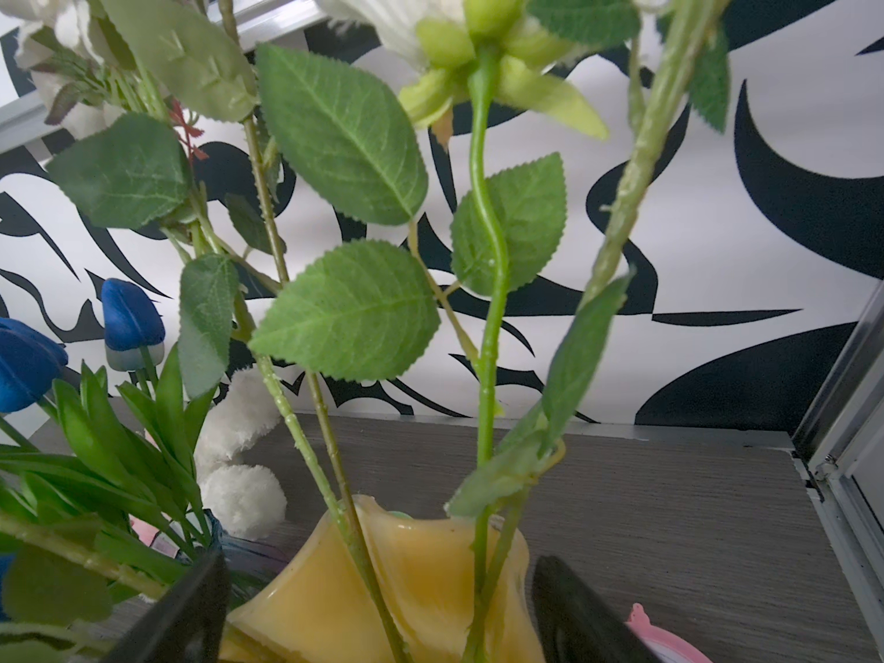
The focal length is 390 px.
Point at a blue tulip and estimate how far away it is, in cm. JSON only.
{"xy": [135, 327], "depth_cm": 24.4}
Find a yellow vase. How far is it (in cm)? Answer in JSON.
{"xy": [313, 615], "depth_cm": 17.0}
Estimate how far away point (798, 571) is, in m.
0.302
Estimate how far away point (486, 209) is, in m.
0.108
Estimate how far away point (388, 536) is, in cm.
17.2
